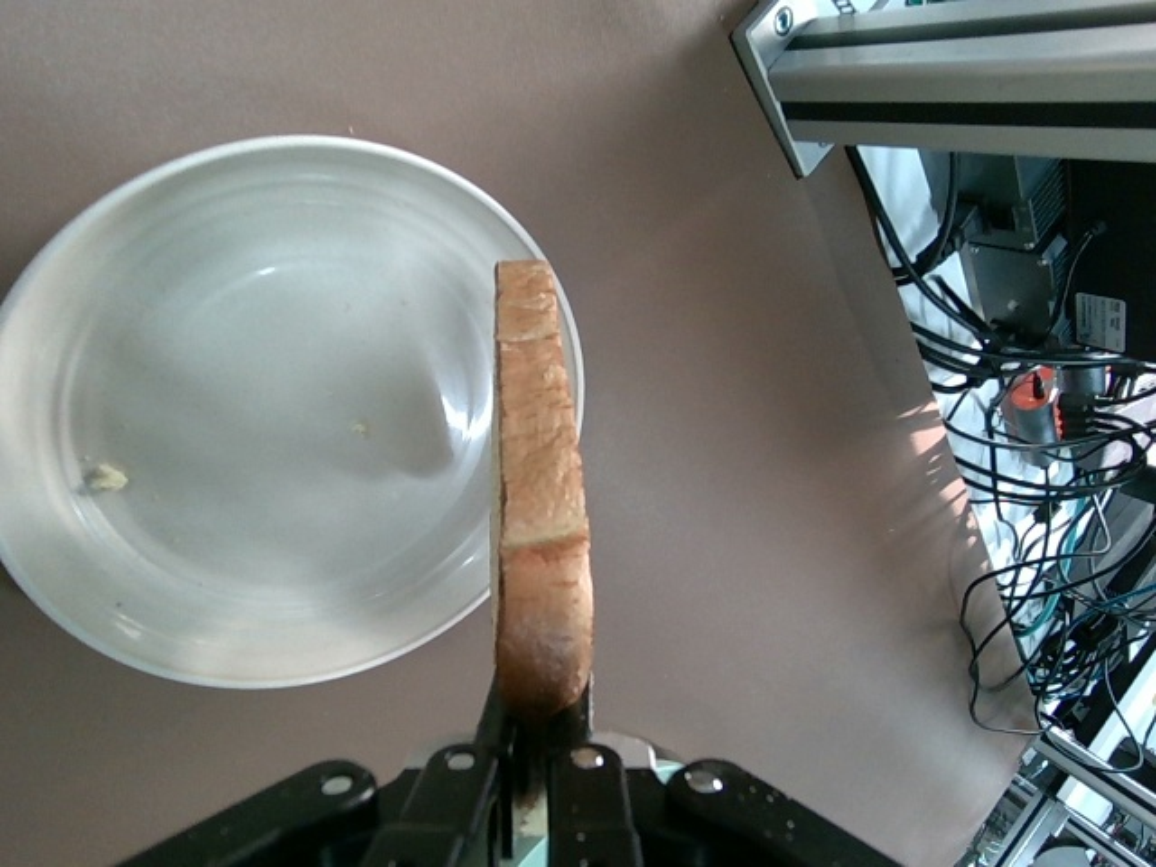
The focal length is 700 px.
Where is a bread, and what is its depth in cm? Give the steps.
Position in the image: (544, 595)
Edge pixels: (496, 493), (583, 490)
Size in the image = √((583 − 496)² + (493 − 490)²) = 87 px
True size ≈ 1.5 cm
Distance from the camera = focal length × true size ÷ size in the image = 700 × 1.5 ÷ 87 = 12.1 cm
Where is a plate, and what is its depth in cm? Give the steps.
Position in the image: (246, 351)
Edge pixels: (208, 683), (293, 135)
Size in the image = √((293 − 208)² + (683 − 135)²) = 555 px
True size ≈ 19.4 cm
Distance from the camera = focal length × true size ÷ size in the image = 700 × 19.4 ÷ 555 = 24.5 cm
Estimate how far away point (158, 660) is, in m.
0.243
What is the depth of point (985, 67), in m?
0.251
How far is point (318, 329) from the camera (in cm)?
24.9
